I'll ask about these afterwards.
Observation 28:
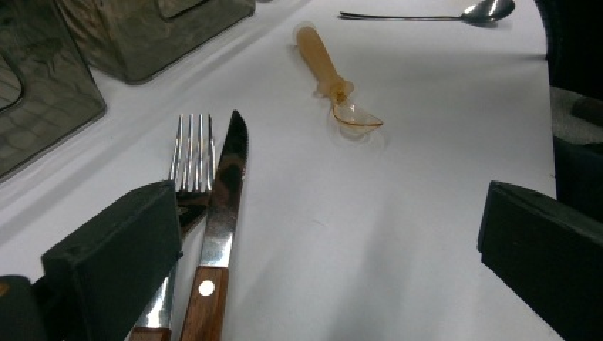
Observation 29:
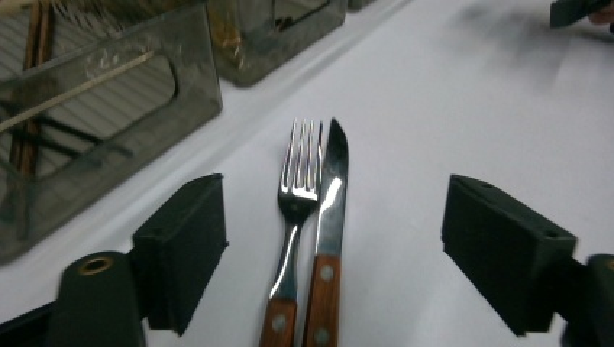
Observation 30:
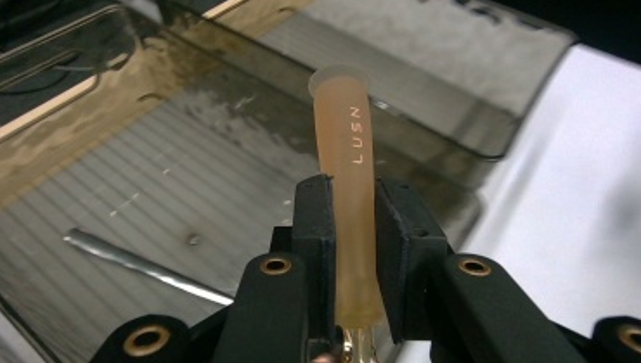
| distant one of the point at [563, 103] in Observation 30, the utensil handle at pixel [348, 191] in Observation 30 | The point at [563, 103] in Observation 30 |
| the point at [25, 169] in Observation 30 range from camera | 0.245 meters |
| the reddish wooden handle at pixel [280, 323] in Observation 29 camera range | 0.131 meters |
